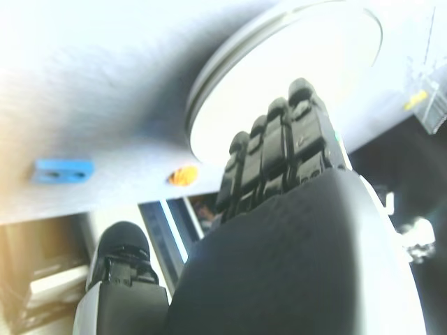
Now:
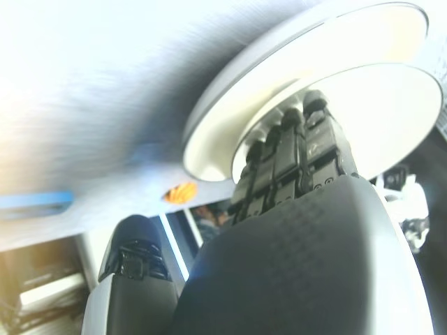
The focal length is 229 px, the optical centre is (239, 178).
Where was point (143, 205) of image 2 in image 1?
[150, 186]
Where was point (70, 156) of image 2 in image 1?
[96, 126]
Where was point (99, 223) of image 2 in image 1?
[111, 201]
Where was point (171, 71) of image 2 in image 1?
[176, 56]
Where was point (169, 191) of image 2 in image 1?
[173, 173]
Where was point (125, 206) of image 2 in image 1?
[135, 185]
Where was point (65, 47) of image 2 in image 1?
[104, 34]
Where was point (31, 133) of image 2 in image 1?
[71, 102]
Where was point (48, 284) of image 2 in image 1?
[57, 274]
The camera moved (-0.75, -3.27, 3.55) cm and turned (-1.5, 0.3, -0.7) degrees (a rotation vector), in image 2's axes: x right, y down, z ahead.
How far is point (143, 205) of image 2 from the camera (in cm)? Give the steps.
Same point in image 1: (150, 186)
Lens distortion: small
Corrected for the turn = (150, 186) rotated by (1.5, -0.3, 0.7) degrees = (149, 179)
Disparity in y = 179 − 205 = -26 px
Pixels from centre = 179 − 178 = 1 px
Depth = (focal length × move down − pixels from centre × move ahead) ÷ disparity = (229 × (-3.27) − 1 × 3.55) ÷ (-26) = (-748.83 − 3.55) ÷ (-26) = -752.38 ÷ (-26) = 28.9 cm
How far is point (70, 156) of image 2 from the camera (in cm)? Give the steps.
Same point in image 1: (96, 126)
Lens distortion: small
Corrected for the turn = (96, 126) rotated by (1.5, -0.3, 0.7) degrees = (94, 118)
Disparity in y = 118 − 156 = -38 px
Pixels from centre = 118 − 178 = -60 px
Depth = (focal length × move down − pixels from centre × move ahead) ÷ disparity = (229 × (-3.27) − (-60) × 3.55) ÷ (-38) = (-748.83 − (-213)) ÷ (-38) = -535.83 ÷ (-38) = 14.1 cm
